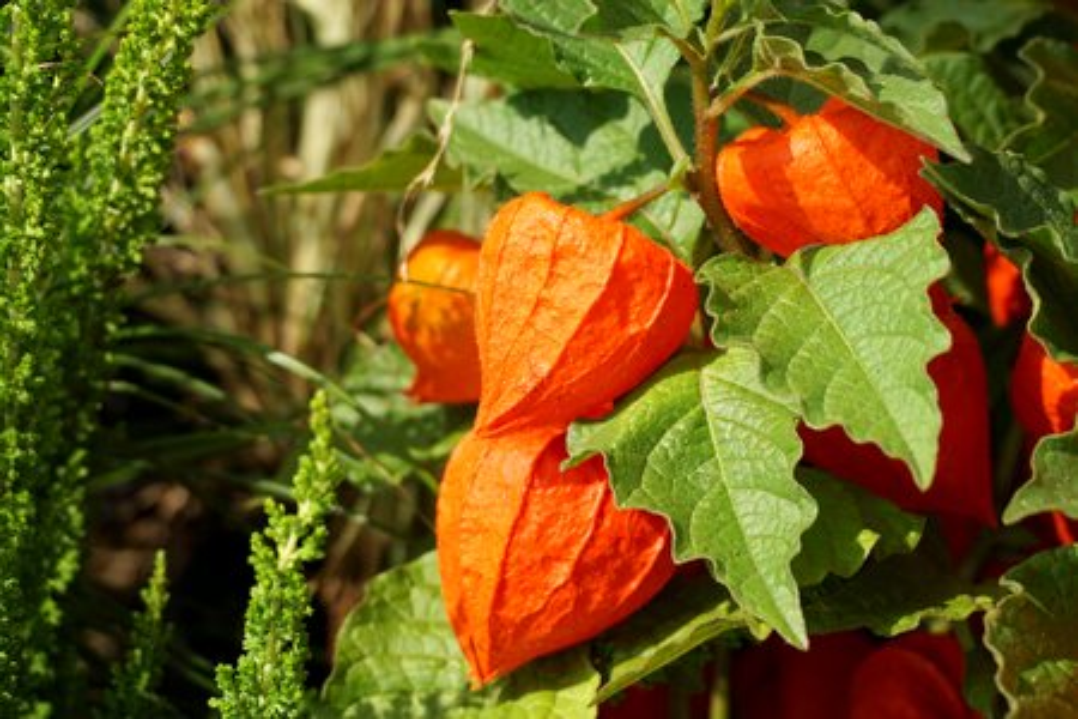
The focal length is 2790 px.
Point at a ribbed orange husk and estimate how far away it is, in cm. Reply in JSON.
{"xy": [537, 550], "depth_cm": 56.8}
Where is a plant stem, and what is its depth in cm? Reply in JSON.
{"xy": [707, 154], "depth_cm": 57.5}
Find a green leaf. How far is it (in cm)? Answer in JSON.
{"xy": [715, 475], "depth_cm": 55.0}
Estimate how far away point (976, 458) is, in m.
0.596
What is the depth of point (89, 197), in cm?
61.9
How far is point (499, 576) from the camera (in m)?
0.569
